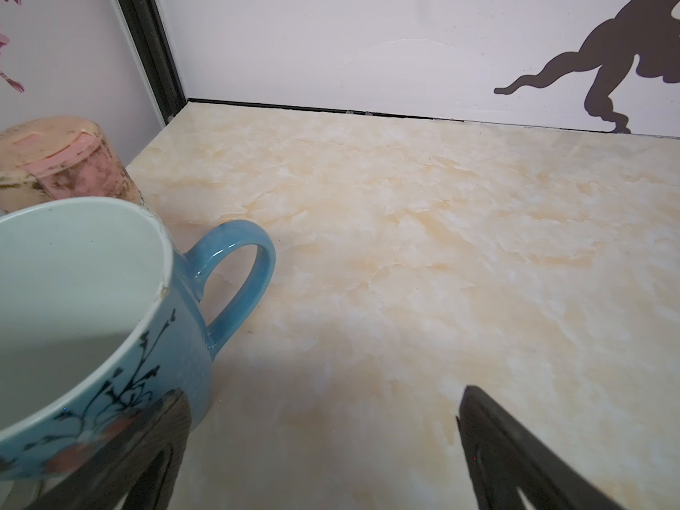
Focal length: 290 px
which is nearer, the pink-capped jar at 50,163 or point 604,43 pink-capped jar at 50,163
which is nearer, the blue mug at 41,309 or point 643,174 blue mug at 41,309
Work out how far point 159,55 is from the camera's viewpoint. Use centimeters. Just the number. 35
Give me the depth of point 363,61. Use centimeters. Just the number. 37
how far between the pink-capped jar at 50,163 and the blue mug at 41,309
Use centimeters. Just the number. 5
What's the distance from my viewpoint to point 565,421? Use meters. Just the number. 0.17
